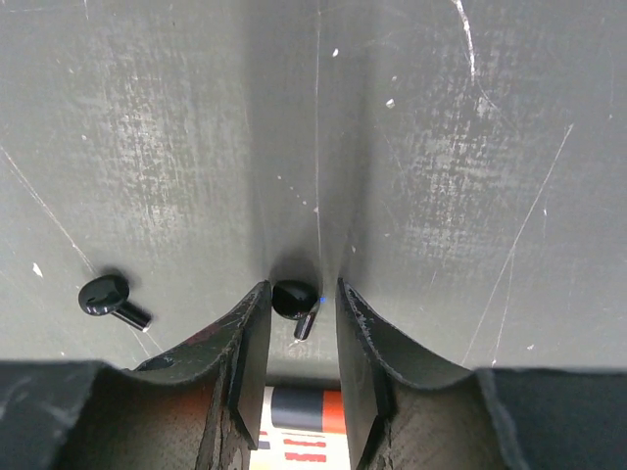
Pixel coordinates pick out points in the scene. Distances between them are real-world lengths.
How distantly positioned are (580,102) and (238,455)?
0.421 ft

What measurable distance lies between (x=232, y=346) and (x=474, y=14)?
10.4cm

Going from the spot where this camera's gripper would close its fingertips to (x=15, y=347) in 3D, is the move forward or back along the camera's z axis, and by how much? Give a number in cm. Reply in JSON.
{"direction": "forward", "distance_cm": 3.9}

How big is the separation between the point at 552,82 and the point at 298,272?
101mm

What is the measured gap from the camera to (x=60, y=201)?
141 millimetres

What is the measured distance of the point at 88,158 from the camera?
5.14 inches

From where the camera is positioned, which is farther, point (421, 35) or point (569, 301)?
point (569, 301)

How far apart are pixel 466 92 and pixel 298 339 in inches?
4.53

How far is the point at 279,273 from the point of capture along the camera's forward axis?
0.15 m

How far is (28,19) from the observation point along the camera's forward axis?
110mm

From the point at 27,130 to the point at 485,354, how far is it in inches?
7.59

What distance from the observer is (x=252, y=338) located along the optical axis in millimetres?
98

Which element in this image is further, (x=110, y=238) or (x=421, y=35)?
(x=110, y=238)

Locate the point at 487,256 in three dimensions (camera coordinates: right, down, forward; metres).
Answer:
(0.062, 0.006, 0.137)

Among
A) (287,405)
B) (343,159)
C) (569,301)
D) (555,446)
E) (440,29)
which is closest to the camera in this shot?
(555,446)

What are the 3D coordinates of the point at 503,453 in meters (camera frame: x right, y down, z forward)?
(0.015, 0.017, 0.031)

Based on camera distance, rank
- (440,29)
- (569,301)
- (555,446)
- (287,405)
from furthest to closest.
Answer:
1. (287,405)
2. (569,301)
3. (440,29)
4. (555,446)

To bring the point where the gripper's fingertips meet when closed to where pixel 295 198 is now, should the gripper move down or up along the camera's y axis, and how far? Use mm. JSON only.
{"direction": "up", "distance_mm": 34}

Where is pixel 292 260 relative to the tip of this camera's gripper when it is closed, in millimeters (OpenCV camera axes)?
(-4, -12, -3)

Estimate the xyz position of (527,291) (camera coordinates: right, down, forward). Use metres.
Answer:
(0.081, 0.020, 0.144)

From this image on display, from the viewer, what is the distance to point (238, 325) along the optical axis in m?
0.10

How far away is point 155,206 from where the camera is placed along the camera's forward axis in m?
0.14

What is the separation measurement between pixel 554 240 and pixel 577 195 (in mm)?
17

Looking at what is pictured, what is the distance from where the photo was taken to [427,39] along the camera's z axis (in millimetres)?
104

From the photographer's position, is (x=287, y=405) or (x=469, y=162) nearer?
(x=469, y=162)

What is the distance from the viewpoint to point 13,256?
157 mm

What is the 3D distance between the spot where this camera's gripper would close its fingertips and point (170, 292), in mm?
56
